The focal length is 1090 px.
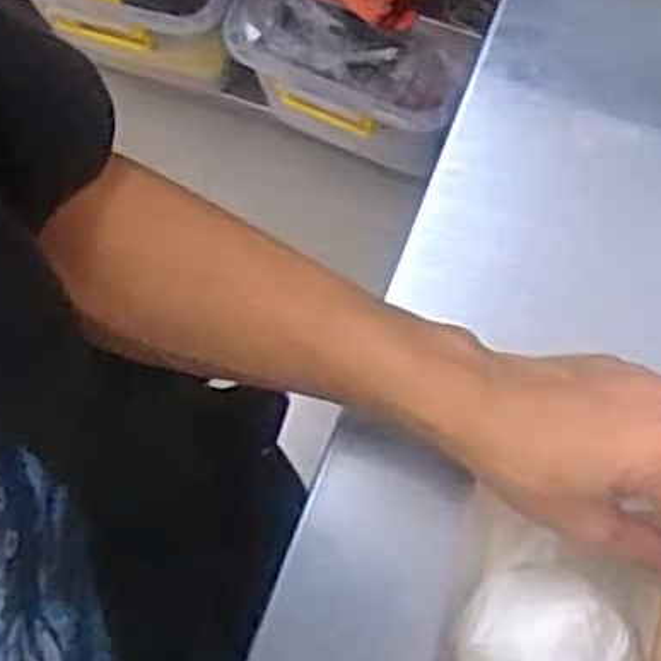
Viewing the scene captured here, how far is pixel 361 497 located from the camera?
1.144 meters

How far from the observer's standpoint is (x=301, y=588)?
1.149 meters

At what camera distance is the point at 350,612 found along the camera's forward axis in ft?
3.628

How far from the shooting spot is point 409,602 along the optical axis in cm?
109.2

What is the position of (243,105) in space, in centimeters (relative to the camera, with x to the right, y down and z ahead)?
(-10.9, -28.2, 135.5)

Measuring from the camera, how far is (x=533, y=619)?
1.658 feet

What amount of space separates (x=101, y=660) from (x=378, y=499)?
2.416ft

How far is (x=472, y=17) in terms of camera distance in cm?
99.3

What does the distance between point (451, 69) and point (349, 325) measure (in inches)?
28.38

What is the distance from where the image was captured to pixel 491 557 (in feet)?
1.778

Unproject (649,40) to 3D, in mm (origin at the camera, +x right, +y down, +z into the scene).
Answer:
(190, -172, 624)

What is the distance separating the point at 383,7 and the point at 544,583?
2.067ft

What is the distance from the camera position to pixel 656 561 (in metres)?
0.492

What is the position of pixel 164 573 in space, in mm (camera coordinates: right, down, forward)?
(-80, 116, 561)

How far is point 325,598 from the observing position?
114.0 centimetres

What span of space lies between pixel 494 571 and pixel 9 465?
0.844ft

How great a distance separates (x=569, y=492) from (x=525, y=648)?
8.5 centimetres
